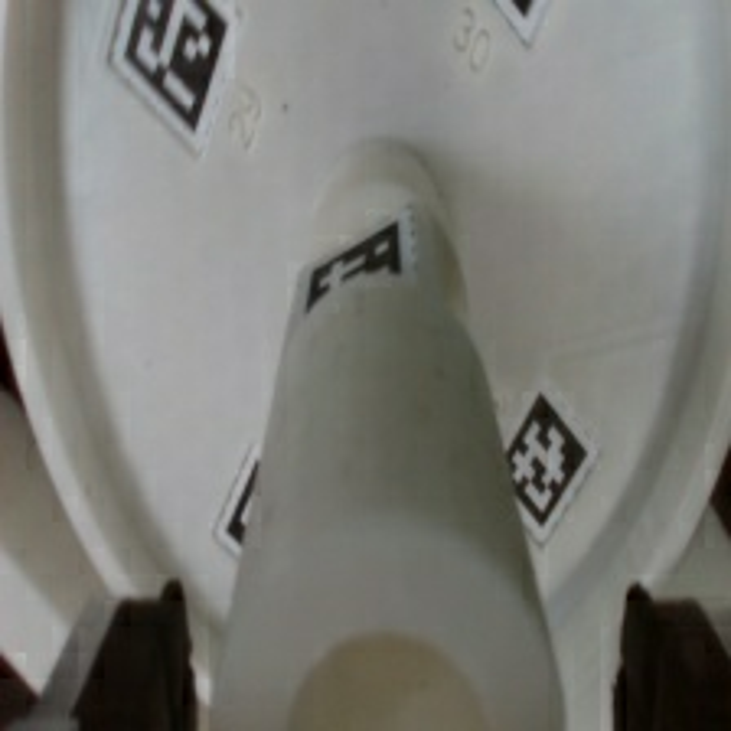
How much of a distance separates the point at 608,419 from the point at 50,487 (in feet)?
0.57

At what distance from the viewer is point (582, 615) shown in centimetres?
17.1

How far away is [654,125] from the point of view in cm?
13.8

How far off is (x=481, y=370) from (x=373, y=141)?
0.06 meters

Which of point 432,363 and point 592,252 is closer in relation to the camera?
point 432,363

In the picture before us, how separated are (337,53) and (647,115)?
0.08m

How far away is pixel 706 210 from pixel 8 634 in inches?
8.23

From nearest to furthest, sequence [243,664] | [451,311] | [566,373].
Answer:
[243,664] → [451,311] → [566,373]

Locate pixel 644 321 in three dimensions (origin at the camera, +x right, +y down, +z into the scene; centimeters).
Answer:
(8.0, -0.6, 15.1)

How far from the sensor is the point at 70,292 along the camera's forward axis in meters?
0.15

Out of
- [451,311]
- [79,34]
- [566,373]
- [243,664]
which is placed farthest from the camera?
[566,373]

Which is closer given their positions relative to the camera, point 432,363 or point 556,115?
point 432,363

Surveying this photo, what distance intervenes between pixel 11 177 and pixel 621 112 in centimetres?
15.9

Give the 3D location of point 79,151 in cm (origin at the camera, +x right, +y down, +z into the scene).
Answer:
(-7.9, -3.2, 14.1)

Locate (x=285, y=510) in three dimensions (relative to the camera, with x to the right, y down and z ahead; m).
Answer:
(-0.010, 0.010, 0.062)

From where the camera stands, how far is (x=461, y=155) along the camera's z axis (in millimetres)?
140

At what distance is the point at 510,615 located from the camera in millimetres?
57

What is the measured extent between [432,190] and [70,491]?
4.63 inches

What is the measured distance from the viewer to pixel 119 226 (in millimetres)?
146

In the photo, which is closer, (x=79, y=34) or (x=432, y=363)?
(x=432, y=363)

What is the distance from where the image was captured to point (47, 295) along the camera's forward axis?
0.15 meters

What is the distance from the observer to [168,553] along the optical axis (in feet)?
0.57

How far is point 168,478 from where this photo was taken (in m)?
0.17
